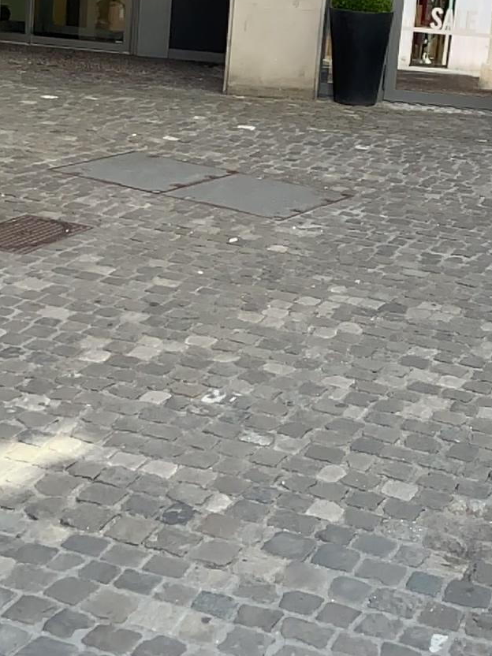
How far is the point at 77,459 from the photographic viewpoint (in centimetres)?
325

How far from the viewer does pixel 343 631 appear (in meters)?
2.57

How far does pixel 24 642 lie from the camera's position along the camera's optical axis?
2.49 metres

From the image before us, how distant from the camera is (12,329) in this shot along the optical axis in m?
4.13

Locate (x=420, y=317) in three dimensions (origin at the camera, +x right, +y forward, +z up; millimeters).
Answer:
(625, 4492, 37)

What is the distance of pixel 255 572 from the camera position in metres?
2.78

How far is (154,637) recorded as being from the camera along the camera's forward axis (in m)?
2.53

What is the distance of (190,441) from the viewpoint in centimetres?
339

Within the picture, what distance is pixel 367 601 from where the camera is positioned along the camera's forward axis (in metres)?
2.68

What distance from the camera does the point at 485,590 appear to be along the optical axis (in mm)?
2749
